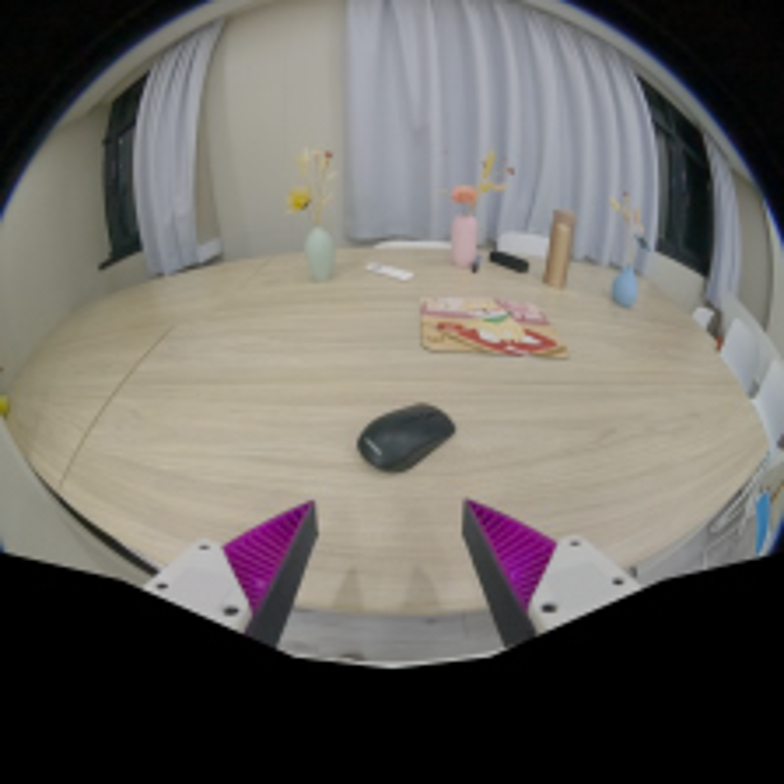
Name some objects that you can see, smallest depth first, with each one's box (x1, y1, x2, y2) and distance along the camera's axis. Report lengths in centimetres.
1. black computer mouse: [357, 402, 455, 472]; 30.1 cm
2. colorful mouse pad: [420, 298, 567, 357]; 51.8 cm
3. yellow flower: [287, 189, 312, 210]; 55.4 cm
4. blue vase: [612, 266, 637, 308]; 60.8 cm
5. pink flower: [452, 186, 476, 206]; 61.7 cm
6. light green vase: [304, 228, 336, 280]; 63.7 cm
7. brown cylindrical bottle: [542, 210, 574, 287]; 64.3 cm
8. pink vase: [452, 214, 476, 270]; 70.7 cm
9. white chair: [497, 231, 550, 259]; 123.9 cm

